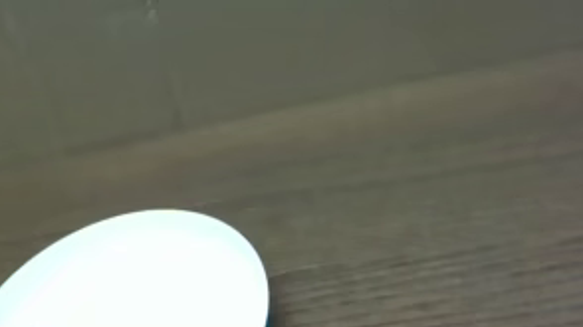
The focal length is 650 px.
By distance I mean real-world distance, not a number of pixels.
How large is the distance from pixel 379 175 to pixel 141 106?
263 mm

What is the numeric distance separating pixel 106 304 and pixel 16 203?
0.808 feet

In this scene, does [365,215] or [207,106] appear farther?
[207,106]

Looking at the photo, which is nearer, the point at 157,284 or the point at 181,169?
the point at 157,284

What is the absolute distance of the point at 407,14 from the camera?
23.15 inches

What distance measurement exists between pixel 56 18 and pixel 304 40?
0.236m

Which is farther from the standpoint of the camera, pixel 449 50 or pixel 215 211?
pixel 449 50

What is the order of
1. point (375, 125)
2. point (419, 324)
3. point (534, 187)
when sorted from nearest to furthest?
point (419, 324)
point (534, 187)
point (375, 125)

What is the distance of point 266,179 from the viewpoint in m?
0.519

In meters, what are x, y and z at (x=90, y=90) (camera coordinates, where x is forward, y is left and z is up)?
(0.625, 0.202, 0.075)

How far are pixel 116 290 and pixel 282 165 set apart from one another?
0.188 meters

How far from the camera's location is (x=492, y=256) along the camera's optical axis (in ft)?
1.273

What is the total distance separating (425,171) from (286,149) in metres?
0.124

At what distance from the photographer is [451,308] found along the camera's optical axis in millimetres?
359

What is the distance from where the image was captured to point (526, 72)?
583 mm

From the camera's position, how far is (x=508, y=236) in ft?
1.317

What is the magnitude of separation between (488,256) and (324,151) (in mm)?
182

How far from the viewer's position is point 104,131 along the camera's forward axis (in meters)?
0.646

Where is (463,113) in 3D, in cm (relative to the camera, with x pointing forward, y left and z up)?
(54.5, -13.0, 3.9)

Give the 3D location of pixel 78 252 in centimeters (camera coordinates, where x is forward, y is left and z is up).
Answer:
(40.9, 14.1, -5.9)

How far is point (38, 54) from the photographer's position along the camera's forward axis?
23.97 inches

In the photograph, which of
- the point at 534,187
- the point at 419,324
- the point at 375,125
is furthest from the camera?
the point at 375,125

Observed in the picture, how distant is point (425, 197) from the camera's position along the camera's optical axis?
453mm
